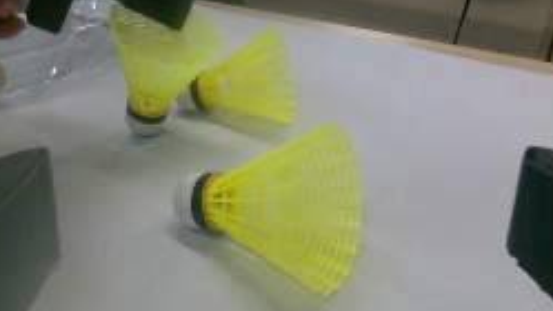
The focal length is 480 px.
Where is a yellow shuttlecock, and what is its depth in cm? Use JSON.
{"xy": [247, 209], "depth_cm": 19.6}
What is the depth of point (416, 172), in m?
0.27
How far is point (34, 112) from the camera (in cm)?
34.5
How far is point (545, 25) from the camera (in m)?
1.36
